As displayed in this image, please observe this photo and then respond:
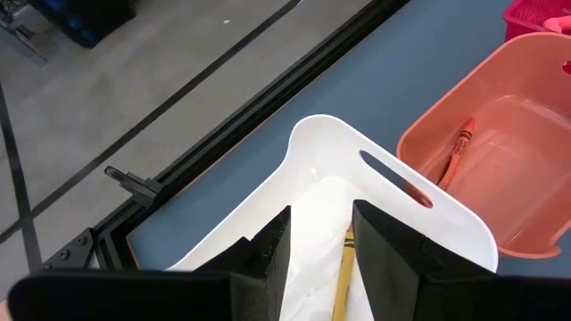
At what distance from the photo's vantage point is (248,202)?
8.51 inches

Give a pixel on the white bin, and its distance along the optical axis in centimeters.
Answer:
(392, 193), 19.4 centimeters

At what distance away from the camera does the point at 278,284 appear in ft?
0.25

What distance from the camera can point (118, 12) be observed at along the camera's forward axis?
2.04 metres

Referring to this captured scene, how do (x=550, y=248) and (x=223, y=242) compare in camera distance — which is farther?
(x=223, y=242)

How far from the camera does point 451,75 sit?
0.908ft

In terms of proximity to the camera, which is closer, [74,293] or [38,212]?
[74,293]

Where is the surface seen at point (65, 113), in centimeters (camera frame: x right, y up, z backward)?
(-139.3, 31.1, -179.0)

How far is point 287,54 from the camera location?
1.51 m

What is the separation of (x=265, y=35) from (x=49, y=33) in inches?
74.48

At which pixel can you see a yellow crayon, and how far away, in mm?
[343,276], 215 mm

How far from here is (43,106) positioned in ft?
6.20

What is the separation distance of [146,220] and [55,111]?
2.08 m

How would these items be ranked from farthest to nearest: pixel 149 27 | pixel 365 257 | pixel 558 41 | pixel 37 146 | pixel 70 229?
pixel 149 27 > pixel 37 146 > pixel 70 229 > pixel 558 41 > pixel 365 257

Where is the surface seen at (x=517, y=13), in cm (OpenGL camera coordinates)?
(18.3, 11.9, -22.8)

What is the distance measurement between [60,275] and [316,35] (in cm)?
164.7

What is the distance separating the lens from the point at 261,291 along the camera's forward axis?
5.5 cm

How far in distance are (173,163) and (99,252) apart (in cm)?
10.5

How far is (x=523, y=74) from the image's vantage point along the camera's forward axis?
0.742 ft

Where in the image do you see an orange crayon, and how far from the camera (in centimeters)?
[455, 152], 23.3 centimeters
